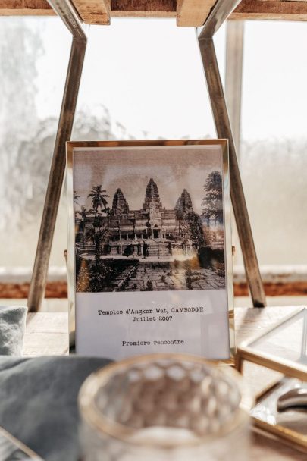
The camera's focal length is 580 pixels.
> What's the range from the camera to the black and white photograph (cm)?
about 46.9 centimeters
> Could you figure out which of the brass frame on table at pixel (148, 144) and the glass votive holder at pixel (164, 411) is farther away?
the brass frame on table
> How far is the brass frame on table at pixel (148, 144) away from the glass votive holder at pixel (164, 411) (cm)?
about 21.6 centimeters
> Please report the distance between the lens and the surface at (267, 379). Use cm.
about 45.8 centimeters
> Where along the depth axis is the surface at (260, 14), counting from the camera (cm)?
about 54.9 centimeters
> How far does the surface at (166, 188) lie from the point of view of this shot (cm)?
about 47.2 centimeters
